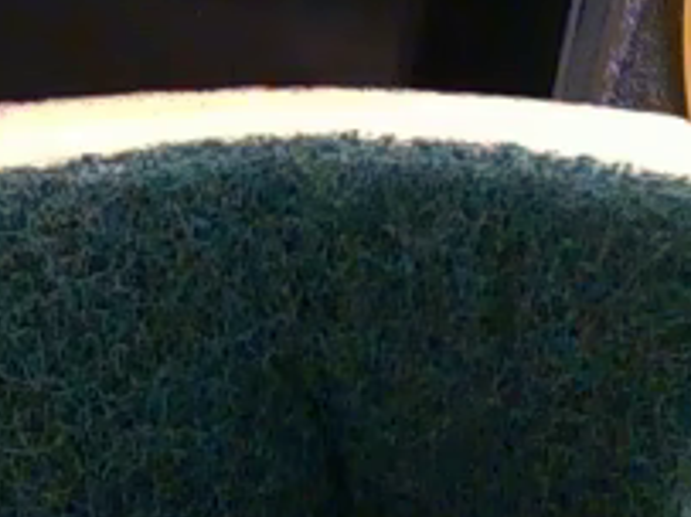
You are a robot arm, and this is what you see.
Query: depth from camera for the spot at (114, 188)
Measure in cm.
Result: around 6.8cm
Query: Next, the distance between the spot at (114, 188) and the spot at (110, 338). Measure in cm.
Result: around 1.0cm
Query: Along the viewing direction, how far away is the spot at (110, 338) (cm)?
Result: around 7.0cm
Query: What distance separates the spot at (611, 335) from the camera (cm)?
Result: around 7.2cm
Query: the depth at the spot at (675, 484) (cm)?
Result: around 7.6cm
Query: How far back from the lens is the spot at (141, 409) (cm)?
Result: around 7.1cm
